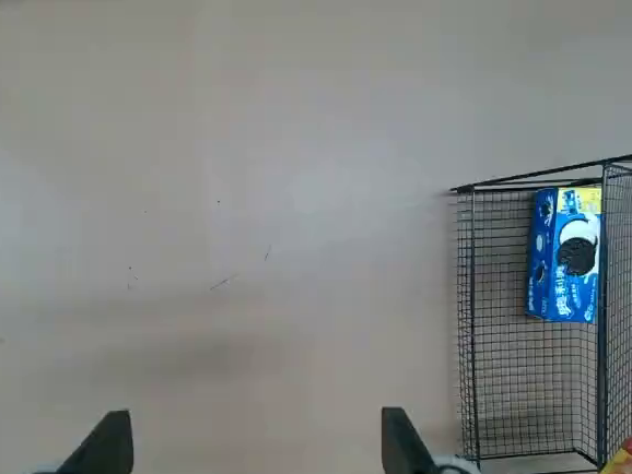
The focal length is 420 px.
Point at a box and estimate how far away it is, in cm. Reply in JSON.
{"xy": [564, 234], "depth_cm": 53.5}
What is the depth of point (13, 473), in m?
0.61
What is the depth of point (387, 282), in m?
0.60
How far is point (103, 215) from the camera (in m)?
0.58
